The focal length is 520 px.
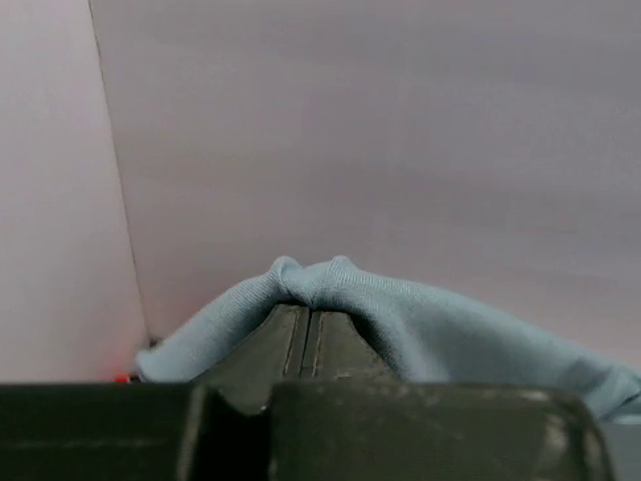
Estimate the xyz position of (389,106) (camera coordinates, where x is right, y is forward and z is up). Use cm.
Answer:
(8.4, 63.2, 16.4)

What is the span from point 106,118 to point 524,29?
20.58 inches

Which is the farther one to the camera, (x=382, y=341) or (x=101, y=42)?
(x=101, y=42)

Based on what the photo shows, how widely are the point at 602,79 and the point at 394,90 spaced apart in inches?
9.24

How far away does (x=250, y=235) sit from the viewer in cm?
77.0

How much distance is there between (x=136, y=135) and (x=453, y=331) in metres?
0.648

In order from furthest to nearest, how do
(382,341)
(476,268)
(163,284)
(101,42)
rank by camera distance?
(163,284)
(476,268)
(101,42)
(382,341)

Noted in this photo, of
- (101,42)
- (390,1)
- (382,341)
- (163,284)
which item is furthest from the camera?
(163,284)

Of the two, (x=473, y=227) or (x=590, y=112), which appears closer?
(x=590, y=112)

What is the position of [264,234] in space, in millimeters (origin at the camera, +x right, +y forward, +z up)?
(-81, 765, 9)

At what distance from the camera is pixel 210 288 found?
0.839 metres

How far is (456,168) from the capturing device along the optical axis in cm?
65.9

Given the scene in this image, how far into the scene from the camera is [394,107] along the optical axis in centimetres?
63.1

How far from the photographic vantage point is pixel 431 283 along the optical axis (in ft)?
2.503

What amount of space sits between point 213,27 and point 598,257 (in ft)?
1.905

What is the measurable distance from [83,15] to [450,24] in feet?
1.379

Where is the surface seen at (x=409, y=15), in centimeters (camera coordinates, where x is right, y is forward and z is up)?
(9.9, 57.4, 25.1)

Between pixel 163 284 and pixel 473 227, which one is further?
pixel 163 284

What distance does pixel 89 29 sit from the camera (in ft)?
2.031

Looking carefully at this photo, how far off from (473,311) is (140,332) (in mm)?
820

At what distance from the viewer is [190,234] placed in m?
0.787

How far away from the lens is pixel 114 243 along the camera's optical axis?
752mm

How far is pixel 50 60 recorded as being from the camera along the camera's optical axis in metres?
0.558
